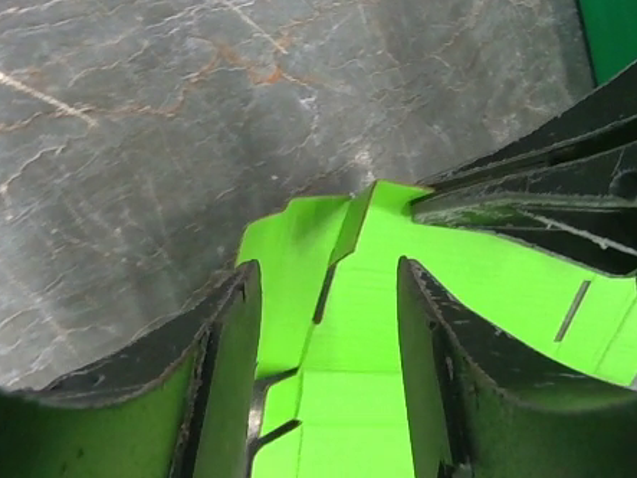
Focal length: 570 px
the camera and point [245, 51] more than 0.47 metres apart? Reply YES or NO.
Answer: NO
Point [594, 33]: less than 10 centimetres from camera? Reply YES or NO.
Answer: NO
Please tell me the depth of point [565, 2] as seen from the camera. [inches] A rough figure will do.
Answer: Point [565, 2] sits about 14 inches away.
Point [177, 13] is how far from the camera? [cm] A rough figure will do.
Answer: Somewhere near 23 centimetres.
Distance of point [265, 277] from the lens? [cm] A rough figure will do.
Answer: Around 21 centimetres.
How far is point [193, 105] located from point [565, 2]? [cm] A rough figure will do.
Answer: 26 centimetres or so.
